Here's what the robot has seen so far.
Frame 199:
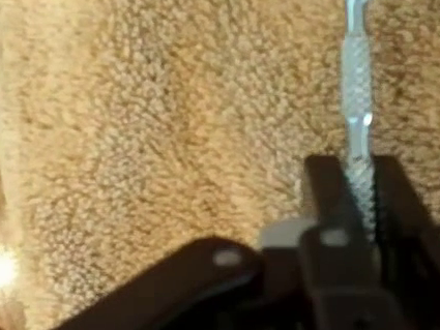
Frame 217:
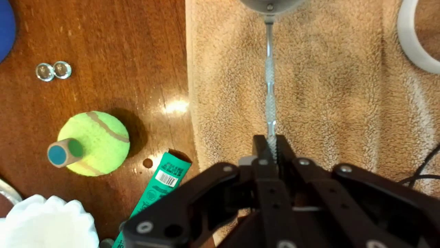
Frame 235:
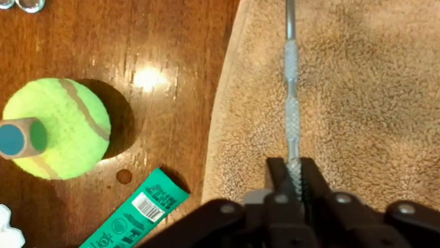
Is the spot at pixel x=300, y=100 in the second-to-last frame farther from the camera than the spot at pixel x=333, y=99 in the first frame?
yes
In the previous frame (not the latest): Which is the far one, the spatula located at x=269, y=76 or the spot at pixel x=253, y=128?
spot at pixel x=253, y=128
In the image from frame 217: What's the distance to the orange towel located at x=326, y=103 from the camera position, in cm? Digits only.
24.7
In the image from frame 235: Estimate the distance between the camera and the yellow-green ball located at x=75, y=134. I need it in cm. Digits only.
21.9
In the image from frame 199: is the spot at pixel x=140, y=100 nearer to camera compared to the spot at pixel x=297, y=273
no
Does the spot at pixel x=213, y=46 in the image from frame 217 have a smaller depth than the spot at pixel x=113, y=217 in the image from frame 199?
no
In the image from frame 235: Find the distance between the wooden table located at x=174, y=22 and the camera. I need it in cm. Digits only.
26.2
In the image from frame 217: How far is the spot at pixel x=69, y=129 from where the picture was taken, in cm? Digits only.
22.7
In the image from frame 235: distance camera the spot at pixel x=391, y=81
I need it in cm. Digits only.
25.3
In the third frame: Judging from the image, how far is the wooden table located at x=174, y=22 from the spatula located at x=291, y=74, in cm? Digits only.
11.5
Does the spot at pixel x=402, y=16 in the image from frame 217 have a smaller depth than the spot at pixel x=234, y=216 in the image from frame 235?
no
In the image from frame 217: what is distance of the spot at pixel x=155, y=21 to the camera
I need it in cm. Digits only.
26.2
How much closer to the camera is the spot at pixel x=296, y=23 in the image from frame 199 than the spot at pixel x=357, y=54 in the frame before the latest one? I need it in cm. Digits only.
4.4
